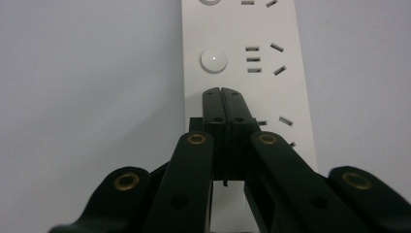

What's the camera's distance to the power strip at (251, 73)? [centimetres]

11.8 cm

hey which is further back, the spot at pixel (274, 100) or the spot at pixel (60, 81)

The spot at pixel (60, 81)

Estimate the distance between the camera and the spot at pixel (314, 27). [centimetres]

16.0 cm

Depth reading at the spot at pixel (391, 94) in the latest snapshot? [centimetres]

15.3 cm

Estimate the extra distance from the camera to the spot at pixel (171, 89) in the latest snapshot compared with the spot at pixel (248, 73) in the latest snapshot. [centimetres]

2.6 cm

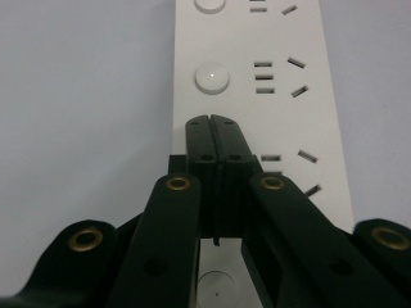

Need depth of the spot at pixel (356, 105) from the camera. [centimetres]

15.3 cm

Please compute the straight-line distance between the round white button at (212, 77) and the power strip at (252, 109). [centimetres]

2.2 cm

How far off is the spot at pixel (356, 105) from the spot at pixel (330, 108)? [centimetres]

4.4 cm

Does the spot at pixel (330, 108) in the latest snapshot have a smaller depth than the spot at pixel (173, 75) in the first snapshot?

Yes

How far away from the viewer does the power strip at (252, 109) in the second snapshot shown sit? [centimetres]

11.9 cm

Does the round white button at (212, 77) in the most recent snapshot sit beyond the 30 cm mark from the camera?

No

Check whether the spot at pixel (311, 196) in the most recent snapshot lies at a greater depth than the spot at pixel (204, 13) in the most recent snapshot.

No

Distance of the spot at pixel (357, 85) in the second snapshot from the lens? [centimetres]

15.6 cm

